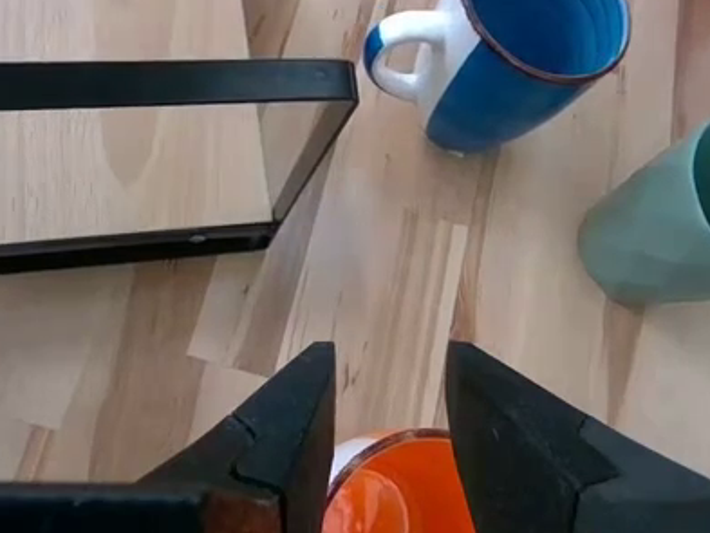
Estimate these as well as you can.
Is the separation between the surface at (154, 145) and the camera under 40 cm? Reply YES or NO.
YES
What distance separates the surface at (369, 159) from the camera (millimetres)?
340 mm
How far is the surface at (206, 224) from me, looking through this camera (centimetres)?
26.1 cm
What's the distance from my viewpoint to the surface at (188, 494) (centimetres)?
3.5 cm
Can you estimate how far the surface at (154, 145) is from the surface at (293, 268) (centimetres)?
9.4 cm
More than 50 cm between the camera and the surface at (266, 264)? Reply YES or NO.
NO
